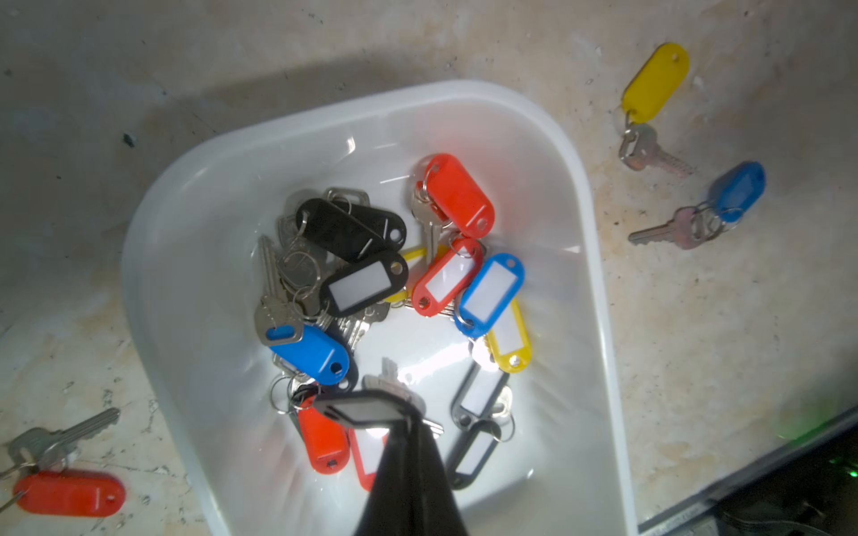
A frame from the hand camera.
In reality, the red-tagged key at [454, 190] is 2.1 cm wide.
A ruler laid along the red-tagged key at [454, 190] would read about 4.7 cm.
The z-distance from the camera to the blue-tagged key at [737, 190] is 19.4 cm.
